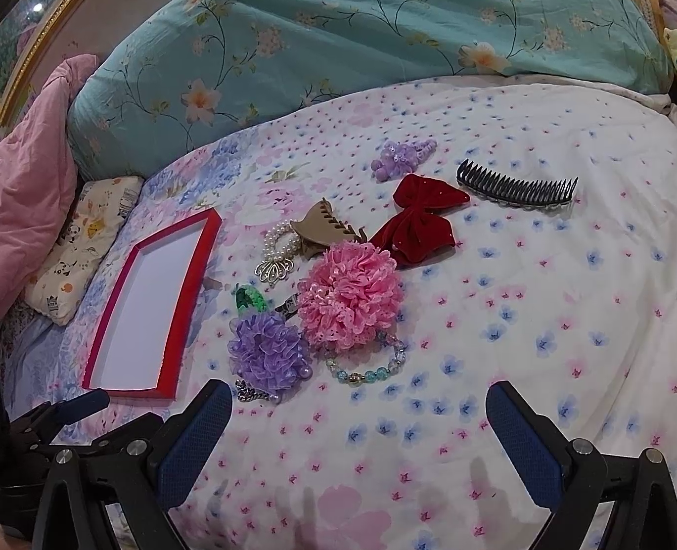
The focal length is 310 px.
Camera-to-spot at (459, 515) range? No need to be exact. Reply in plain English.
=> It's 5 in away.
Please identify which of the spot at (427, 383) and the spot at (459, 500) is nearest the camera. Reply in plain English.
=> The nearer one is the spot at (459, 500).
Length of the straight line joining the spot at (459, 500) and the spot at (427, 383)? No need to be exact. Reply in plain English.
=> Somewhere around 3 in.
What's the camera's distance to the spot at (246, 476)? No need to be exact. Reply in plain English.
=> It's roughly 8 in from the lens.
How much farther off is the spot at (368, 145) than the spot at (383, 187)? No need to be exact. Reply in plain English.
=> 3 in.
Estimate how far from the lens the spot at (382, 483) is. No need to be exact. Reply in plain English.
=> 6 in or so.
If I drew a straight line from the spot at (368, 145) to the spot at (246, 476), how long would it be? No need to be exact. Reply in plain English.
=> Best guess: 18 in.
